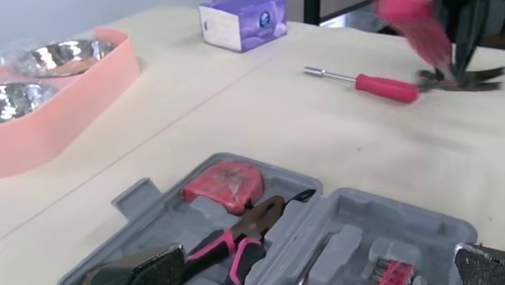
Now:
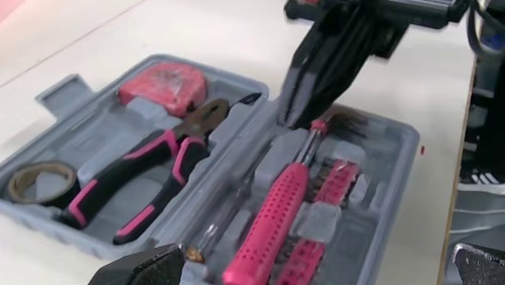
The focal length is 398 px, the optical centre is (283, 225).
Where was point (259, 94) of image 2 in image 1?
[313, 191]
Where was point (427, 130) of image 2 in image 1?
[486, 224]
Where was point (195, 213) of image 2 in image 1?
out of view
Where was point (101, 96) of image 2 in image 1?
[167, 196]
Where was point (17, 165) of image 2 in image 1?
[91, 266]
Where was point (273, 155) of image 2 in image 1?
[327, 255]
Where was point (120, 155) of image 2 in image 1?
hidden
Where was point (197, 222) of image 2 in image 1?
out of view
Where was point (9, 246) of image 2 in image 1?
out of view
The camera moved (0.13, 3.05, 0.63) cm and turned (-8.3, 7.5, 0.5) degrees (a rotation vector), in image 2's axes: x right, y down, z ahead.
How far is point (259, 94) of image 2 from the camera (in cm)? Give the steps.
Match in image 1: (313, 191)
Lens distortion: small
Without the rotation = (313, 191) rotated by (8.3, -7.5, -0.5) degrees = (260, 132)
Disparity in y = 132 - 94 = 38 px
Pixels from centre = 132 - 225 = -93 px
Depth = (focal length * move down - pixels from centre * move ahead) / disparity = (398 * 3.05 - (-93) * 0.63) / 38 = (1213.9 - (-58.59)) / 38 = 1272.49 / 38 = 33.5 cm
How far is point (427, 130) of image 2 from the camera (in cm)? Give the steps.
Match in image 1: (486, 224)
Lens distortion: small
Without the rotation = (486, 224) rotated by (8.3, -7.5, -0.5) degrees = (426, 166)
Disparity in y = 166 - 130 = 36 px
Pixels from centre = 166 - 225 = -59 px
Depth = (focal length * move down - pixels from centre * move ahead) / disparity = (398 * 3.05 - (-59) * 0.63) / 36 = (1213.9 - (-37.17)) / 36 = 1251.07 / 36 = 34.8 cm
